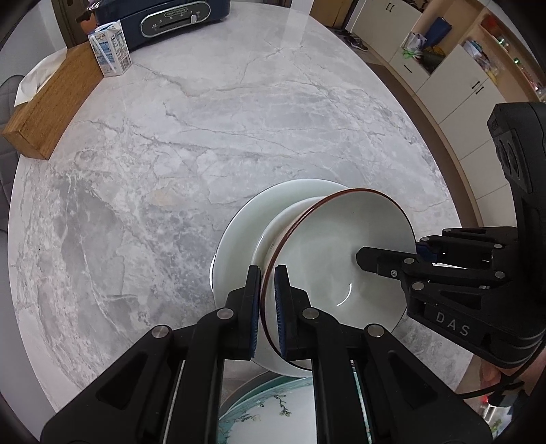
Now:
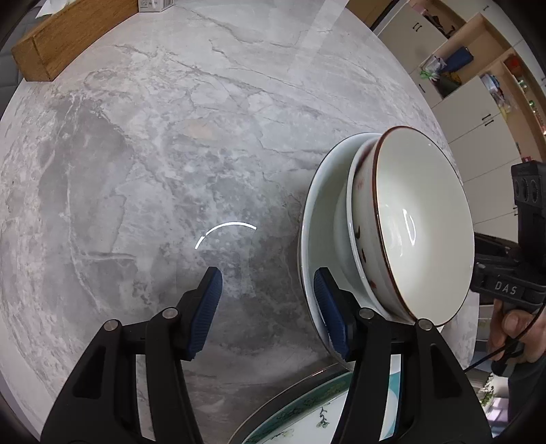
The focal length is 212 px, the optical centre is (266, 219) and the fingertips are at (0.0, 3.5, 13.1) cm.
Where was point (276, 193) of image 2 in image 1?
[223, 239]
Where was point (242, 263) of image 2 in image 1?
[204, 293]
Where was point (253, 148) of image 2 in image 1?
[202, 206]
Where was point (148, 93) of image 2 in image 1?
[123, 171]
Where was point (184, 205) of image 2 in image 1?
[161, 258]
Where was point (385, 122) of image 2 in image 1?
[335, 139]
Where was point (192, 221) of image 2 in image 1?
[168, 268]
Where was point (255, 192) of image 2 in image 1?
[208, 241]
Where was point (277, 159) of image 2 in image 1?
[222, 210]
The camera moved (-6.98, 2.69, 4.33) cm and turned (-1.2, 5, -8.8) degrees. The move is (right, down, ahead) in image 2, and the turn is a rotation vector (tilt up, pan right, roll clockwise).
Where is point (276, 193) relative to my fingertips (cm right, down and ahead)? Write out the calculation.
In image 1: (223, 239)
Lens distortion: small
Corrected for the turn = (223, 239) rotated by (1.2, -5, 8.8) degrees = (201, 227)
Parallax in x = 201 − 276 = -75 px
Pixels from centre = 201 − 266 = -65 px
Depth = (focal length × move right − pixels from centre × move ahead) ÷ parallax = (212 × (-6.98) − (-65) × 4.33) ÷ (-75) = (-1479.76 − (-281.45)) ÷ (-75) = -1198.31 ÷ (-75) = 16.0 cm
Right of the camera = (x − centre x) × depth ÷ focal length = (276 − 266) × 16.0 ÷ 212 = 0.8 cm
Down from the camera = (y − centre y) × depth ÷ focal length = (193 − 219) × 16.0 ÷ 212 = -2.0 cm
Offset = (right, down, depth) − fingertips = (0.8, -2.0, 16.0) − (0.0, 3.5, 13.1) = (0.8, -5.5, 2.9) cm
Between the fingers? no
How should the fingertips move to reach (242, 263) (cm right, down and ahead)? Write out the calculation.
In image 1: (204, 293)
Lens distortion: too large to triangulate
Estimated depth ≈ 14.0 cm
Right of the camera = (x − centre x) × depth ÷ focal length = (242 − 266) × 14.0 ÷ 212 = -1.6 cm
Down from the camera = (y − centre y) × depth ÷ focal length = (263 − 219) × 14.0 ÷ 212 = 2.9 cm
Offset = (right, down, depth) − fingertips = (-1.6, 2.9, 14.0) − (0.0, 3.5, 13.1) = (-1.6, -0.6, 0.9) cm
Between the fingers? maybe
